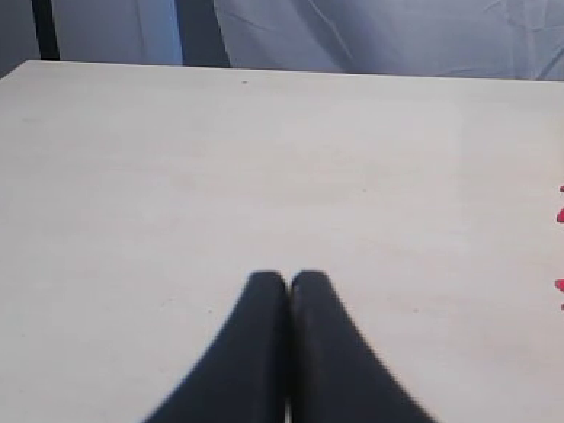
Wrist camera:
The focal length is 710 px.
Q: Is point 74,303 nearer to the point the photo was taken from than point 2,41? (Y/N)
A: Y.
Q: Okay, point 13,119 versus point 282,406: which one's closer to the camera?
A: Point 282,406, it seems.
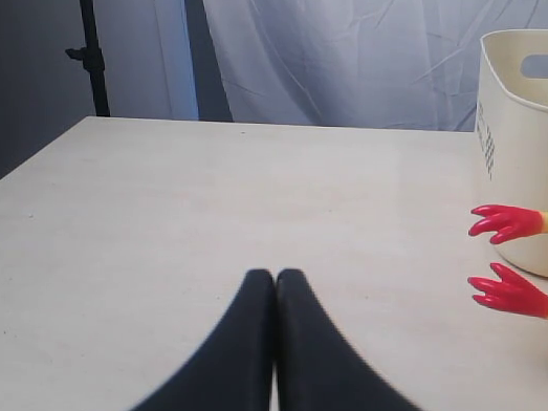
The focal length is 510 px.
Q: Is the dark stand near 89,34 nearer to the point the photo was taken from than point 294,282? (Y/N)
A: N.
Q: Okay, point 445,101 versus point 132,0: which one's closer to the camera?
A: Point 445,101, it seems.
